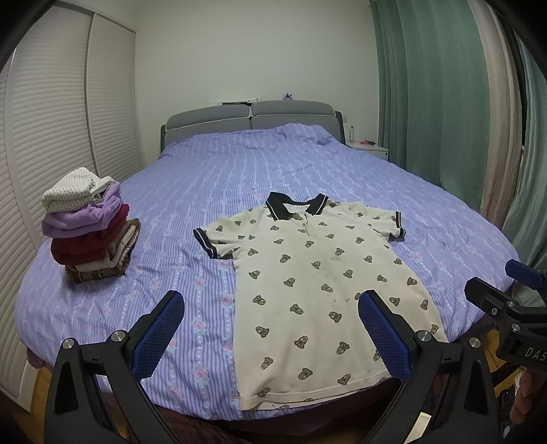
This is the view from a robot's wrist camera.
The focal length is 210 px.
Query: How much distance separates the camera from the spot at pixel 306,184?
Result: It's 72.8 centimetres away.
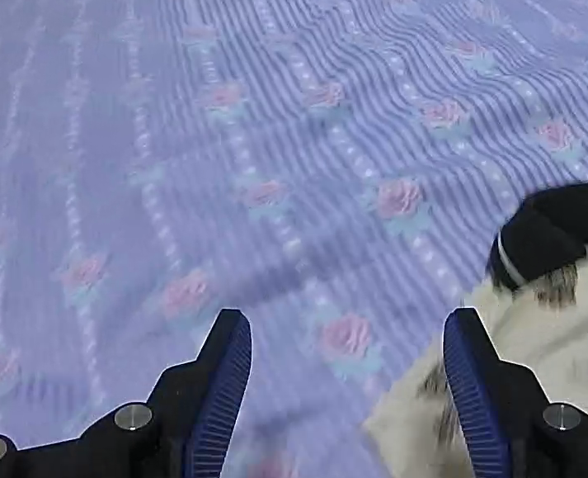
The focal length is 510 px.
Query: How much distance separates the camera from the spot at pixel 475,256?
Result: It's 21.7 centimetres away.
